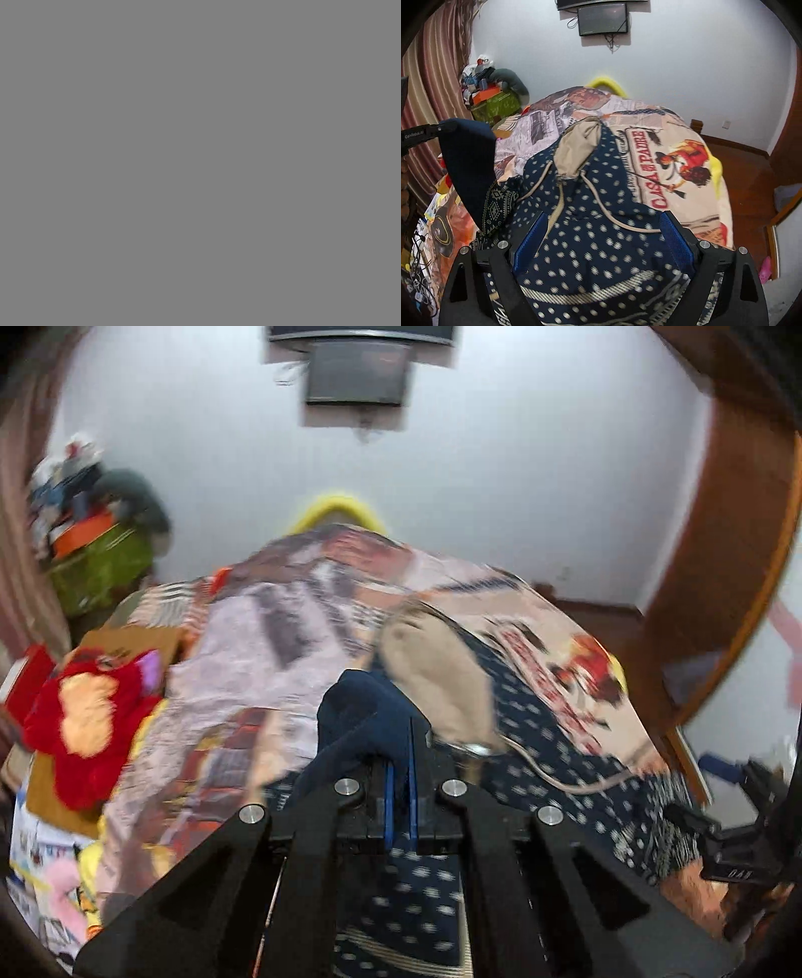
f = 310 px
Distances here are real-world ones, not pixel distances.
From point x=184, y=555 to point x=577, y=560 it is 2.2 meters.
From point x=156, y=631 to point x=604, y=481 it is 2.0 meters.
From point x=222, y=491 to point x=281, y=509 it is 0.3 meters.
